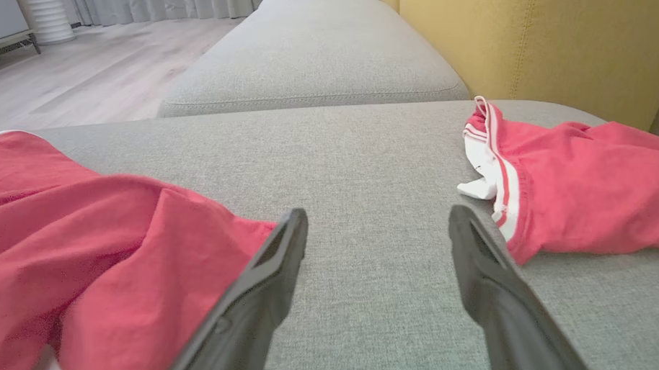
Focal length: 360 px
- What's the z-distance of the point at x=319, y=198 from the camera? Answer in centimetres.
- 26.6 centimetres.
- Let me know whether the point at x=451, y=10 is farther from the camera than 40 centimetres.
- Yes.
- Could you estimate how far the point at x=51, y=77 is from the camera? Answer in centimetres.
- 212.5 centimetres.
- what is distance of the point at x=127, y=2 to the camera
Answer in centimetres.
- 350.2 centimetres.
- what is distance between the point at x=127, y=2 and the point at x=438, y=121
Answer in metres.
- 4.045 metres.
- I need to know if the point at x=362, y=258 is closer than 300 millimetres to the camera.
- Yes.
